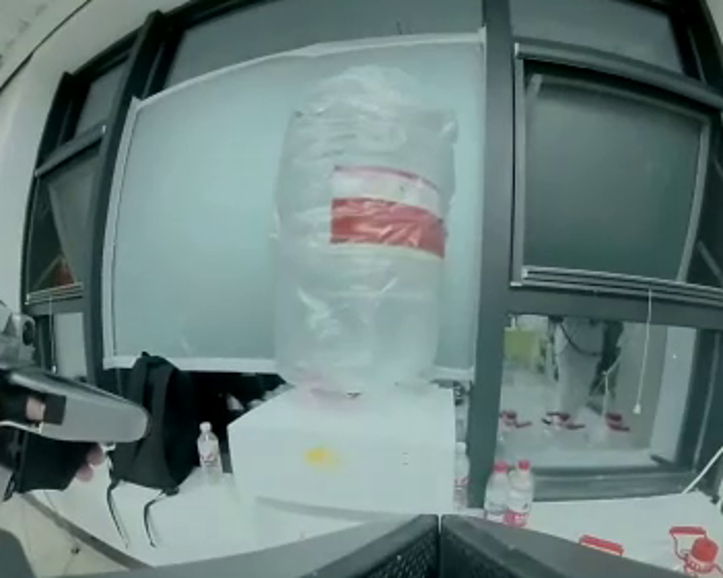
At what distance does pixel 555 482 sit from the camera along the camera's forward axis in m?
0.784

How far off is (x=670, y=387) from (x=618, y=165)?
0.965 metres

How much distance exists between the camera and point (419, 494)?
31.0 centimetres

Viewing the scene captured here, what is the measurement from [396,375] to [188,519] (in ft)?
3.067

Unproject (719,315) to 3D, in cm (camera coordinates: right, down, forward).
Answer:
(115.7, 1.1, 61.1)

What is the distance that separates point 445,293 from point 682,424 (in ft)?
3.754

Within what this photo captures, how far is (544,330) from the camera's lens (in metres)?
0.982

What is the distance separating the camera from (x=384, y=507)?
1.043 feet

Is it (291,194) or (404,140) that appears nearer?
(404,140)

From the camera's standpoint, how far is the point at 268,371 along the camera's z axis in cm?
111.4

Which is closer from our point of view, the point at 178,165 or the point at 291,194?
the point at 291,194

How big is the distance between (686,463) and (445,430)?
4.245 ft

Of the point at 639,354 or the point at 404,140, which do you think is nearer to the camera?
the point at 404,140

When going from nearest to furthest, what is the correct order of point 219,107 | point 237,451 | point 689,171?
point 237,451, point 689,171, point 219,107

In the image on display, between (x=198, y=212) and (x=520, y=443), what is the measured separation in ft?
5.119

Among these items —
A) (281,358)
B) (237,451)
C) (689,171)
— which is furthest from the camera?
(689,171)

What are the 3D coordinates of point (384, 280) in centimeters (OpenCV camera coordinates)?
(2.7, -1.0, 37.8)

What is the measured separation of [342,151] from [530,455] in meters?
1.187

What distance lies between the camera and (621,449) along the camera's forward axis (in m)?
0.868

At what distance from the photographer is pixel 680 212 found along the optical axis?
0.797 m

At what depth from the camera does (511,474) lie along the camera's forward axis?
64.3cm

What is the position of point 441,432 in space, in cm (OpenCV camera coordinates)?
(9.0, 16.8, 32.8)

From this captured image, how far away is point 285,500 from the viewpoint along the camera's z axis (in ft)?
1.158
